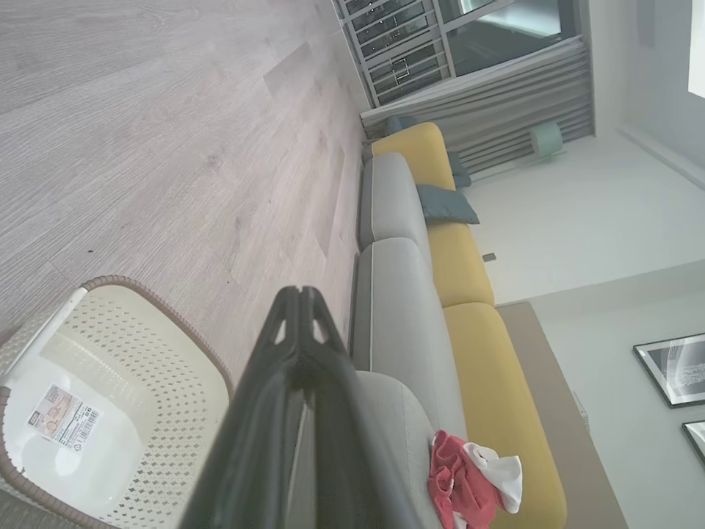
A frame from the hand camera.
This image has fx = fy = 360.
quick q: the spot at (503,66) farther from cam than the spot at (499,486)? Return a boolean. True
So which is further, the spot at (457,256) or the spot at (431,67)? spot at (431,67)
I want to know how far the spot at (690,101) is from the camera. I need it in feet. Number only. 9.2
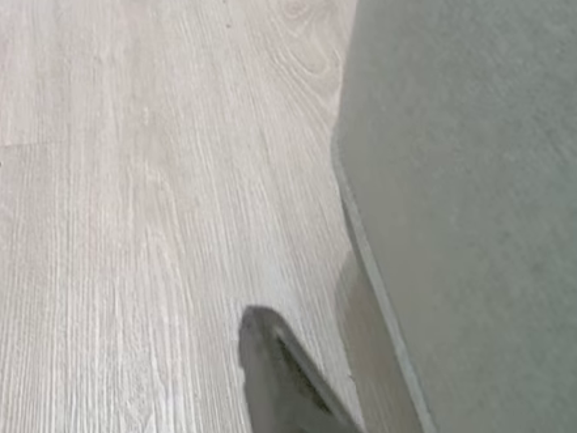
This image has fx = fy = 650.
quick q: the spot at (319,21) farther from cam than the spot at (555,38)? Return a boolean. True
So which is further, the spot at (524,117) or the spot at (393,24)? spot at (393,24)
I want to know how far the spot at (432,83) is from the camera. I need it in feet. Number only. 1.0
